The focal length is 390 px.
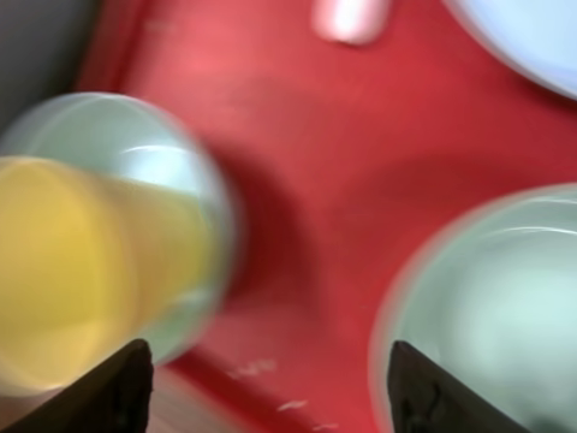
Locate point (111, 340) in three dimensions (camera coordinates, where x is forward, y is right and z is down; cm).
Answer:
(11.6, -5.4, 3.8)

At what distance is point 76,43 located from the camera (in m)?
0.216

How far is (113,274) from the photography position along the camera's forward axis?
0.112 meters

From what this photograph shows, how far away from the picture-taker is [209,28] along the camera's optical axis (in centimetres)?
19.0

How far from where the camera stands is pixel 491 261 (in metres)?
0.161

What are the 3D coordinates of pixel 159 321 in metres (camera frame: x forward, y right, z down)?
(0.138, -0.047, 0.038)

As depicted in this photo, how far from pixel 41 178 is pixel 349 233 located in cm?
12.3

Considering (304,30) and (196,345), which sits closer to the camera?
(304,30)

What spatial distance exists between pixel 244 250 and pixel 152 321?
70 mm

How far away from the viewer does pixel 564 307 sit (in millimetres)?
156

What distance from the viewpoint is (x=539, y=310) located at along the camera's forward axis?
0.158 metres

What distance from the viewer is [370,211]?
0.577ft

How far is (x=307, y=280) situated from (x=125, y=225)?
93mm

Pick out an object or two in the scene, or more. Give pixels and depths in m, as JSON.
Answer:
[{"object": "cup", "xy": [21, 271], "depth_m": 0.127}]

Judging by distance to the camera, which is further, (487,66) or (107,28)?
(107,28)

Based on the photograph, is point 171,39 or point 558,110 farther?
point 171,39

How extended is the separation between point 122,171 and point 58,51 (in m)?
0.085

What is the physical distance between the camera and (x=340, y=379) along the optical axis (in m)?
0.184
